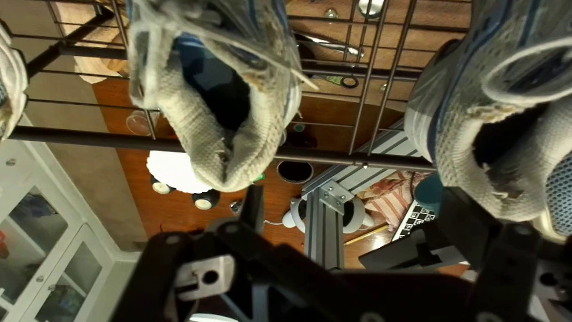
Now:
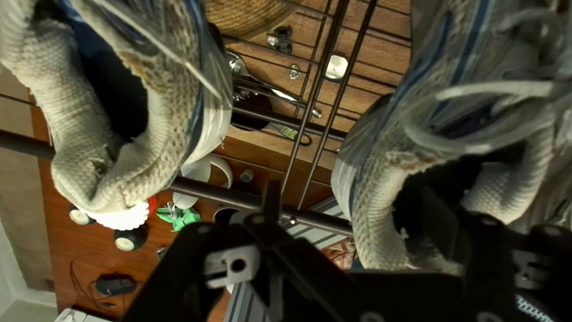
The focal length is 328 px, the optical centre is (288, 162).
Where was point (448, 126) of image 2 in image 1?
[523, 79]
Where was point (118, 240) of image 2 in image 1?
[197, 202]
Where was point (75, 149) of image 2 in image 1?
[203, 146]
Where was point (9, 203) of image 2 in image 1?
[87, 183]
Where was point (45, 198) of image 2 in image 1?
[128, 176]
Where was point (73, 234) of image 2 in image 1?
[158, 202]
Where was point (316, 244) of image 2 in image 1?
[372, 178]
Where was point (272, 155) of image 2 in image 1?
[320, 102]
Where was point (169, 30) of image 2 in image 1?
[270, 44]
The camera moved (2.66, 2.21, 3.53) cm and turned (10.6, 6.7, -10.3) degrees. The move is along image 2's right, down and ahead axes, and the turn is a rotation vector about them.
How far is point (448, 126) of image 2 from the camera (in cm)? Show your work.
In image 1: (523, 79)
Lens distortion: small
With the camera's turn undone = (523, 79) rotated by (-10.6, -6.7, 10.3) degrees = (471, 181)
Disparity in y = 181 - 126 = 55 px
Pixels from centre = 181 - 162 = 19 px
Depth = (focal length × move down - pixels from centre × move ahead) / disparity = (328 × 2.21 - 19 × 3.53) / 55 = (724.88 - 67.07) / 55 = 657.81 / 55 = 12.0 cm
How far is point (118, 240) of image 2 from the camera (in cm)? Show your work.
In image 1: (197, 202)
Lens distortion: small
With the camera's turn undone = (197, 202) rotated by (-10.6, -6.7, 10.3) degrees = (138, 246)
Disparity in x = 138 - 118 = 20 px
Pixels from centre = 138 - 288 = -150 px
Depth = (focal length × move right - pixels from centre × move ahead) / disparity = (328 × 2.66 - (-150) × 3.53) / 20 = (872.48 - (-529.5)) / 20 = 1401.98 / 20 = 70.1 cm
